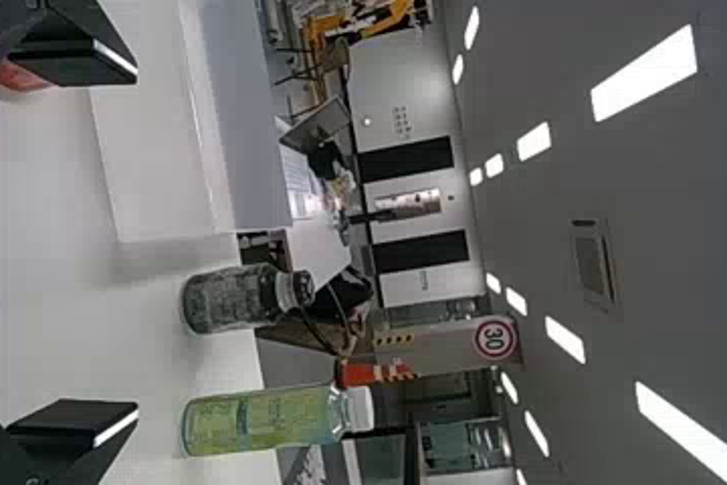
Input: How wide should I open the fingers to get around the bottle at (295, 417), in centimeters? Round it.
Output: 5 cm.
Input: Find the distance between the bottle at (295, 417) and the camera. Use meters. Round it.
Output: 0.42 m.
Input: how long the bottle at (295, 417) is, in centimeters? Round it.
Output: 19 cm.
